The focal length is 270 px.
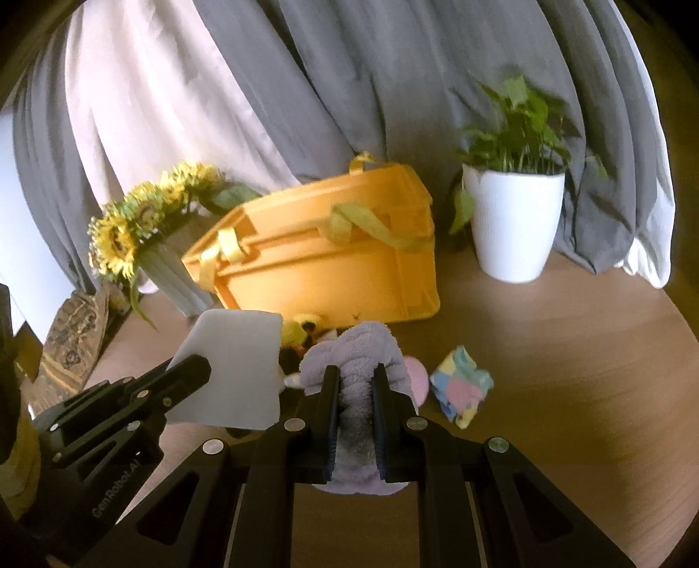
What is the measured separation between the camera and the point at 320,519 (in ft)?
0.535

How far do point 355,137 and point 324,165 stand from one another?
2.81 inches

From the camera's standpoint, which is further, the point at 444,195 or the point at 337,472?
the point at 444,195

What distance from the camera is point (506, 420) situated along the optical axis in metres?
0.192

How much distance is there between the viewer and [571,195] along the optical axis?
0.318 metres

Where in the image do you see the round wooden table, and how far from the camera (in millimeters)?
[568,350], 220 millimeters

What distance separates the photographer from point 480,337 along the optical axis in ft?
0.890

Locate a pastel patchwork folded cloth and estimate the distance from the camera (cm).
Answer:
[461, 387], 19.5 cm

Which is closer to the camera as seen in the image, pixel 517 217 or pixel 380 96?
pixel 517 217

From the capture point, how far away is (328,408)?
0.271 ft

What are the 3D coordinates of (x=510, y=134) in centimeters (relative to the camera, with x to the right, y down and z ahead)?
(18.0, -19.0, 22.6)

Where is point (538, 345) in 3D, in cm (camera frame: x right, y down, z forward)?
(20.0, 4.9, 23.9)

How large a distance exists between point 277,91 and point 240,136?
0.400ft

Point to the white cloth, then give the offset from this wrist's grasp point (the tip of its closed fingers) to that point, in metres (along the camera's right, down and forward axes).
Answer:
(236,367), offset (-0.068, 0.002, 0.011)

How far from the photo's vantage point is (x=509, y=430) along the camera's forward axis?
0.184 meters

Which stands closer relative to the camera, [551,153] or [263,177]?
[551,153]

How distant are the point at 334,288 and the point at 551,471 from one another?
0.285m

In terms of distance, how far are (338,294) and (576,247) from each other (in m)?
0.382

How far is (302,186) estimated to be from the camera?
38.6 centimetres

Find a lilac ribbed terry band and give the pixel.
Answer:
(356,350)

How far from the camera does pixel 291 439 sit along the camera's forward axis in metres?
0.067
